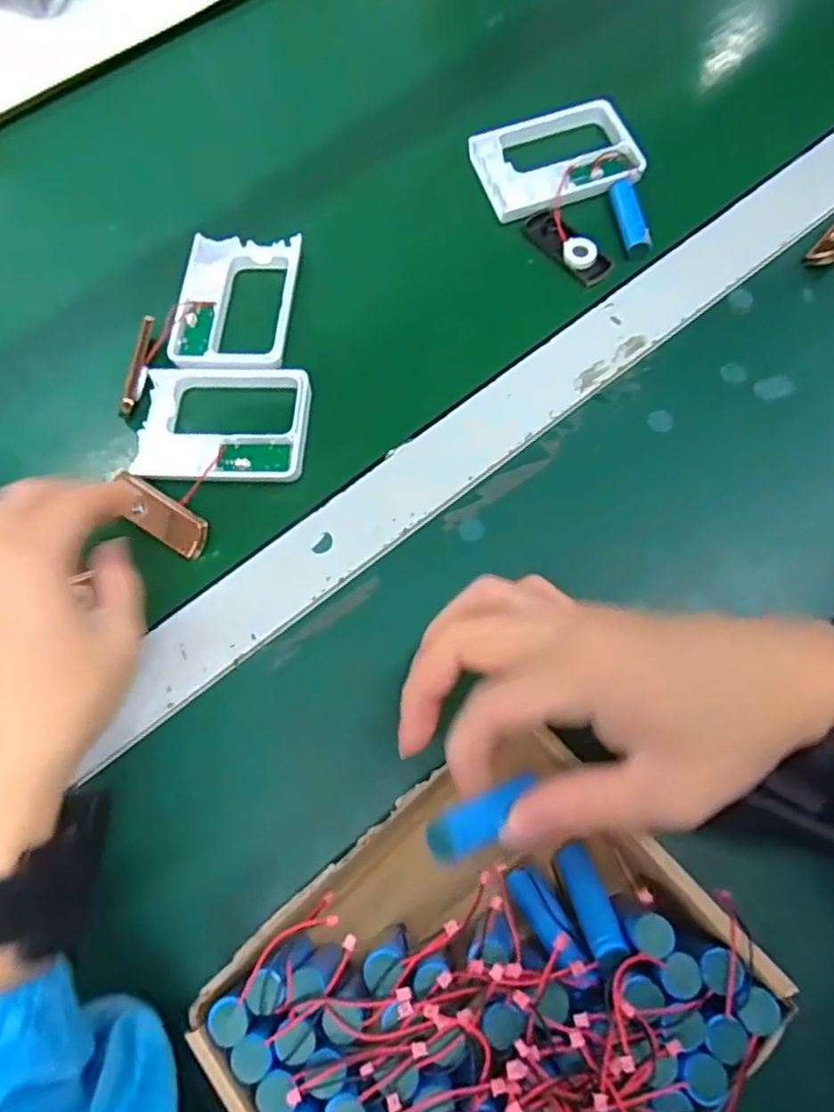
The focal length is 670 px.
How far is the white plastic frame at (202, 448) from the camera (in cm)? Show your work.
Edge pixels: (137, 431), (307, 432)
Real span ≈ 9.5 cm
Span in pixels = √((307 - 137)² + (432 - 431)²) = 170 px
Distance from the camera = focal length × real span / span in pixels = 670 × 9.5 / 170 = 37.4 cm
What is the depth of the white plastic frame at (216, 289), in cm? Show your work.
Edge pixels: (169, 359), (301, 236)
Real span ≈ 10.8 cm
Span in pixels = √((301 - 169)² + (359 - 236)²) = 180 px
Distance from the camera = focal length × real span / span in pixels = 670 × 10.8 / 180 = 40.2 cm
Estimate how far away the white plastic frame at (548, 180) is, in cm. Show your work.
Edge pixels: (480, 183), (631, 135)
Real span ≈ 10.2 cm
Span in pixels = √((631 - 480)² + (183 - 135)²) = 158 px
Distance from the camera = focal length × real span / span in pixels = 670 × 10.2 / 158 = 43.3 cm
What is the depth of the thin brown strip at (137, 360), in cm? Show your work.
Edge pixels: (149, 316), (127, 417)
Real span ≈ 6.0 cm
Span in pixels = √((149 - 127)² + (417 - 316)²) = 103 px
Distance from the camera = focal length × real span / span in pixels = 670 × 6.0 / 103 = 39.0 cm
